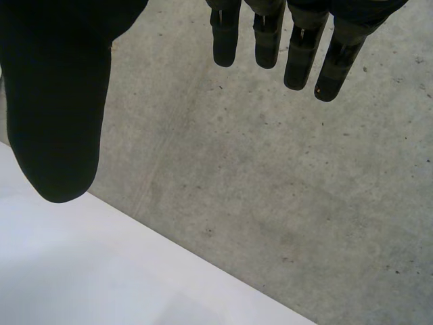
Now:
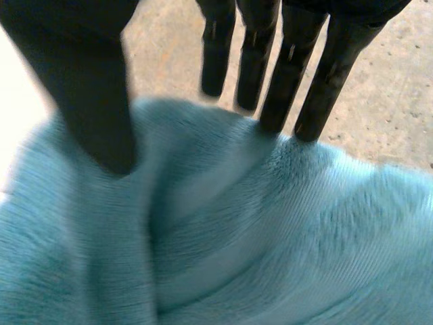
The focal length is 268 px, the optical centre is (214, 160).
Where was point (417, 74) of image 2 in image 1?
out of view
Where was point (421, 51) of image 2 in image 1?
out of view
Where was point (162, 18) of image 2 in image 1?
out of view
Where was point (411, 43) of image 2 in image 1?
out of view
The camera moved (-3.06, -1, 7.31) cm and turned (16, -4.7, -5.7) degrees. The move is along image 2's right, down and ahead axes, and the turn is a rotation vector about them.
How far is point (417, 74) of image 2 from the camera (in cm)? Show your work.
In image 1: out of view, so can't triangulate
Depth by eye ≈ 60.0 cm
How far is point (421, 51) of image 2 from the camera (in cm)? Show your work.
In image 1: out of view, so can't triangulate
Depth by eye ≈ 61.8 cm
